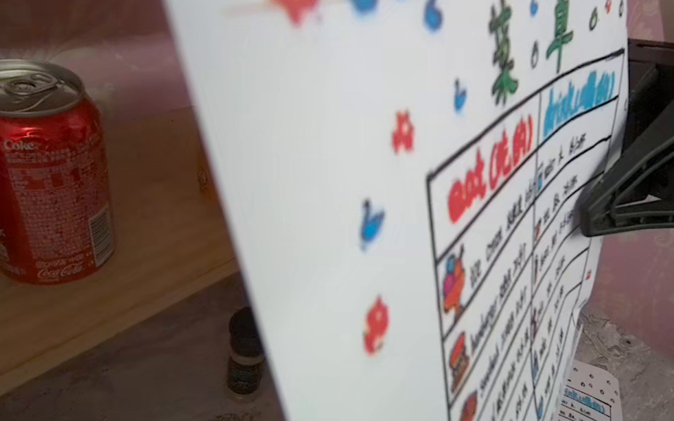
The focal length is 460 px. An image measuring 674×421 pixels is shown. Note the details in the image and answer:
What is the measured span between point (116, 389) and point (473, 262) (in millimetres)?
502

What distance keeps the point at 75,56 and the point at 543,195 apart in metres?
0.476

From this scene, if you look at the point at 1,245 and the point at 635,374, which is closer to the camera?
the point at 1,245

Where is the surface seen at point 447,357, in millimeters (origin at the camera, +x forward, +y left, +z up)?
(90, -23, -28)

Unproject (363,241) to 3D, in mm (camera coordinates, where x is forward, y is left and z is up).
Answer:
(65, -4, -4)

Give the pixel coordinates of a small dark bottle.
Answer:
(242, 356)

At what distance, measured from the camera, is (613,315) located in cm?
75.4

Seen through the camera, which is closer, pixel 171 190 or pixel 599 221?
pixel 599 221

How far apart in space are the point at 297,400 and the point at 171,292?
0.293 metres

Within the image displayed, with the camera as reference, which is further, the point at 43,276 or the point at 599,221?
the point at 43,276

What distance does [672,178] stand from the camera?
0.636ft

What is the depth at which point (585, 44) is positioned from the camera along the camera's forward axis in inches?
5.64

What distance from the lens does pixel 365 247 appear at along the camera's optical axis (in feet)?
0.214

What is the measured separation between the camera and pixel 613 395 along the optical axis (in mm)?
586

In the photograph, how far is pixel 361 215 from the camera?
2.52 inches

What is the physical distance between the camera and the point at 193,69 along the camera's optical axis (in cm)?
4.6

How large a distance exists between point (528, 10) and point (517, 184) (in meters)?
0.038

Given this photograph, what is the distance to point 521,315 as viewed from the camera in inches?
4.92
